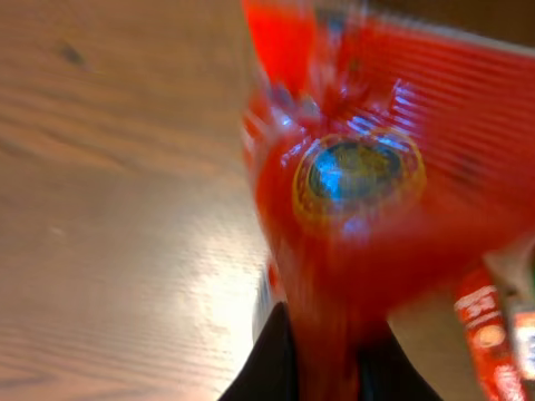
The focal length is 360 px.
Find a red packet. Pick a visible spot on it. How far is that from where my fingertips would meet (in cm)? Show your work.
Where the fingertips would meet: at (315, 331), depth ≈ 9.5 cm
Red packet: at (477, 305), depth ≈ 25.6 cm
Forward = object depth - fingertip depth = 25.6 - 9.5 = 16.1 cm
Right of the fingertips ≈ 11.5 cm
Down from the fingertips ≈ 4.1 cm
Total distance = sqrt(forward^2 + right^2 + down^2) = sqrt(16.1^2 + 11.5^2 + 4.1^2) = 20.2 cm
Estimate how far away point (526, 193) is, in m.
0.24
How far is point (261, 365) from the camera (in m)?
0.06
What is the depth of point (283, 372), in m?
0.06
